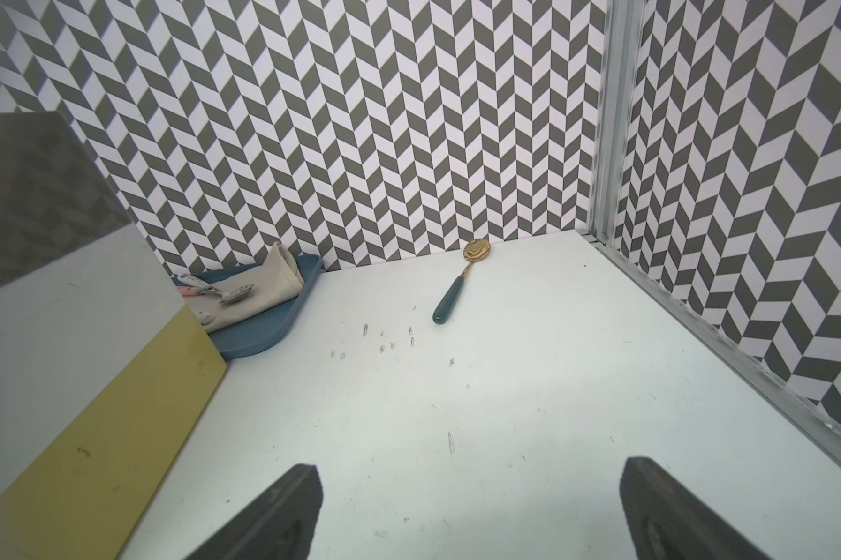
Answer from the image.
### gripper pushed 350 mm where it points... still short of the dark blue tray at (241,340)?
No

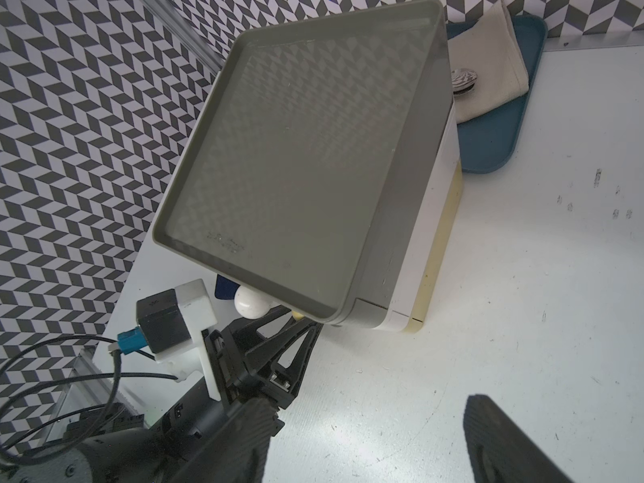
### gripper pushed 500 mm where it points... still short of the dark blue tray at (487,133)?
No

